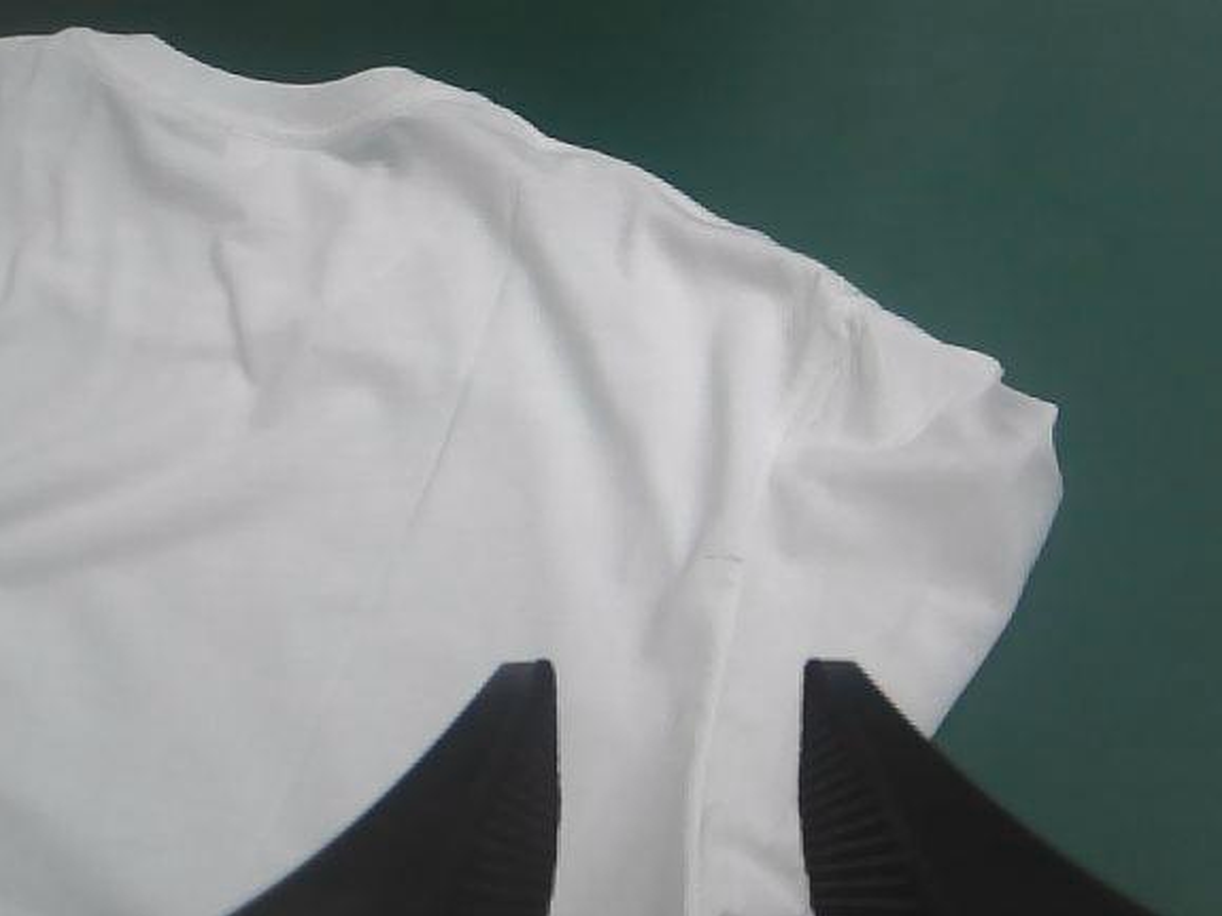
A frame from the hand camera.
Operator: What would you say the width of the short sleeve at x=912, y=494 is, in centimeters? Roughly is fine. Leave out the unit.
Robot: 9
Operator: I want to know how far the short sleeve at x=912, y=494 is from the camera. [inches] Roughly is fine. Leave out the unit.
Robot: 13
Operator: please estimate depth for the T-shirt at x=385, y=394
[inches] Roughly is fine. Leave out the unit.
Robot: 14
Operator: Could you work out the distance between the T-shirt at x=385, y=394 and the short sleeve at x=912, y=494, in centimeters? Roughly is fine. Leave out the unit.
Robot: 18
